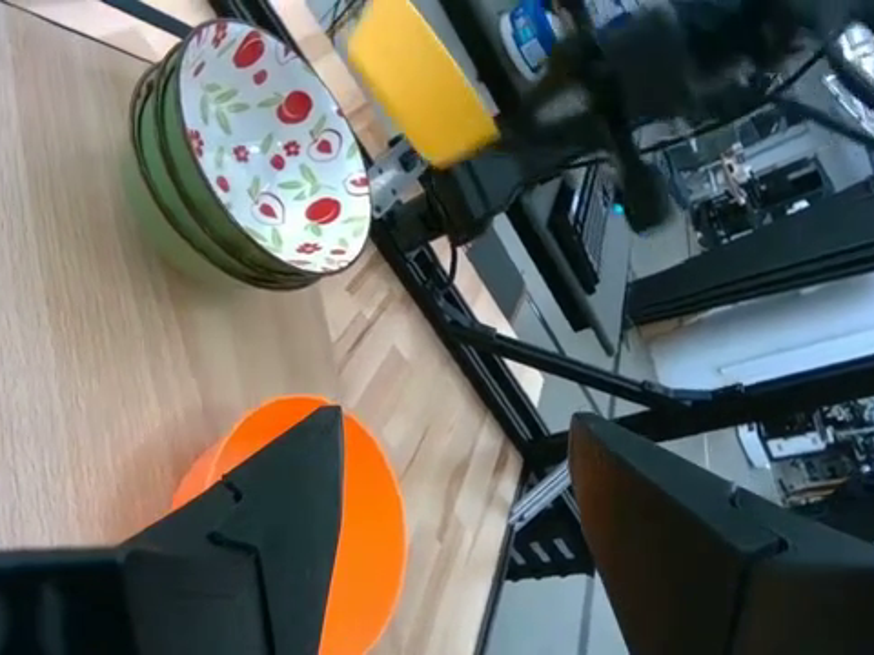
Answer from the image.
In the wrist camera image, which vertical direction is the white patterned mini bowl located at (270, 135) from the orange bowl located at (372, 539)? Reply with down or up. up
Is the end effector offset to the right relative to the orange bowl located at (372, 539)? yes
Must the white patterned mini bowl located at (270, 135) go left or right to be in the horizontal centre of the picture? right
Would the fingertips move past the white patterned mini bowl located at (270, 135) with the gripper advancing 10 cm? no
